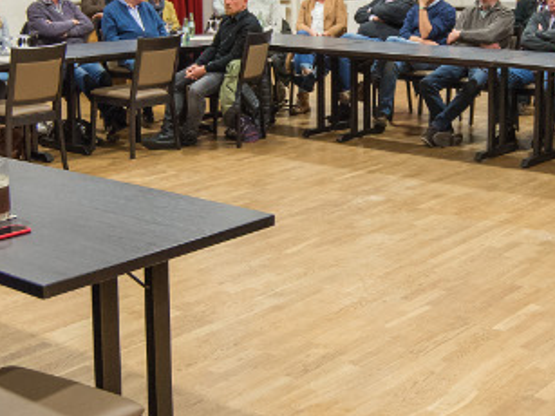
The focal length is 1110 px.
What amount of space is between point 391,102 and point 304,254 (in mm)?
3734

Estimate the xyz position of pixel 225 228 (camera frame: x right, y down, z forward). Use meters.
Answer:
(-0.13, 0.05, 2.81)

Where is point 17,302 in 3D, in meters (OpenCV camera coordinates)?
(-1.02, 0.37, 4.58)

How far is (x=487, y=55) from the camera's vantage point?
729 cm

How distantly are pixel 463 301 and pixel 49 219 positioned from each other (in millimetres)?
2085

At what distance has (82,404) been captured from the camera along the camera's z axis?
251 centimetres

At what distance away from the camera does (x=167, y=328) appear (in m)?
2.91

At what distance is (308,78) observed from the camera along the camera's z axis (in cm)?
886

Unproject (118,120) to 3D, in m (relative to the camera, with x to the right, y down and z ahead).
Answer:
(-1.24, -0.70, 8.85)

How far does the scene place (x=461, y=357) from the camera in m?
3.92

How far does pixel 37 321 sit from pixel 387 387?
1.44 meters

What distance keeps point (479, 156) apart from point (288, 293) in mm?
3102

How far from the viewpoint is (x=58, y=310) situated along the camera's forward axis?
4455 mm

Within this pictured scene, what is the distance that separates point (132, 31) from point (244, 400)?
552 cm

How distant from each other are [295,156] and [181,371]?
384 cm

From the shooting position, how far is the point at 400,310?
174 inches

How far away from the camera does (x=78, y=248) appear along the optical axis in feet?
8.77

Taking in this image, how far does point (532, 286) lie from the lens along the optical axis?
4.67m
